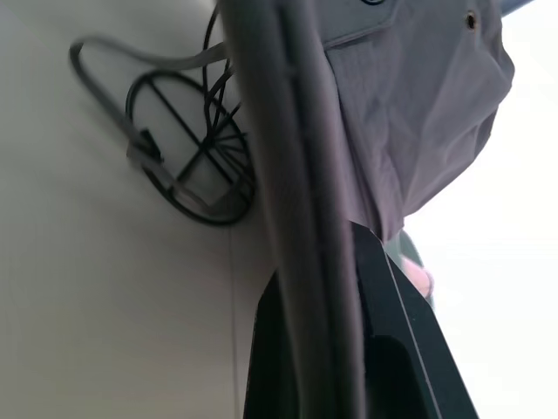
i need the depth for point (157, 188)
No need to be exact. Use a full sentence. Answer: As far as I can tell, point (157, 188) is 24 centimeters from the camera.
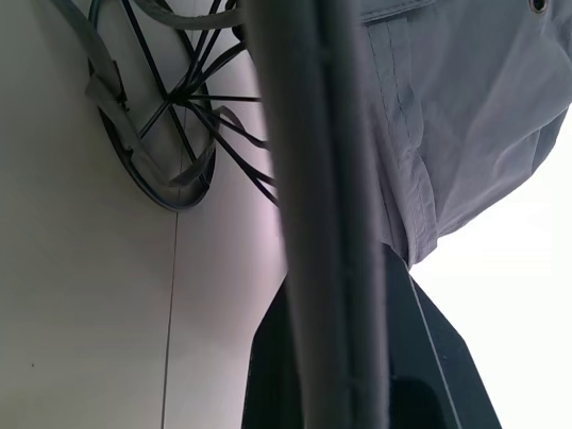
i need the depth for point (492, 67)
No need to be exact. Use a full sentence. Answer: As far as I can tell, point (492, 67) is 15 centimeters from the camera.
